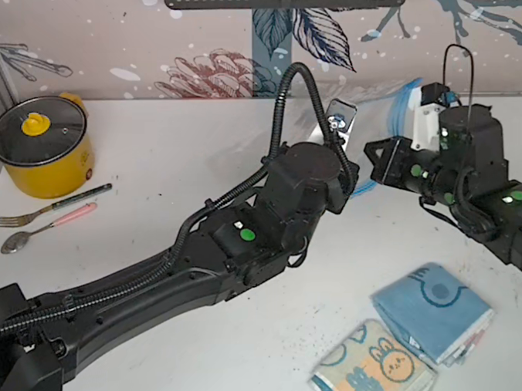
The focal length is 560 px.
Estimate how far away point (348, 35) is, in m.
1.161
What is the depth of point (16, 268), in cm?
98.1
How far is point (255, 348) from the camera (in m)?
0.890
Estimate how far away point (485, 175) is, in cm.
62.4
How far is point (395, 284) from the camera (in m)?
0.949
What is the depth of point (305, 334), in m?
0.900
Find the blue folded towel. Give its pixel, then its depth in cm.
(433, 309), 90.4 cm
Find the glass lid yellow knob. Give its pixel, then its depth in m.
(41, 129), 0.996 m
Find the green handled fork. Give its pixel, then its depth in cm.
(3, 222), 102.9 cm
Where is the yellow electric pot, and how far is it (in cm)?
(42, 143), 109.0 cm
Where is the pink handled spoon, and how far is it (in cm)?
(18, 239), 101.5 cm
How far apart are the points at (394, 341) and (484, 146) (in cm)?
40.1
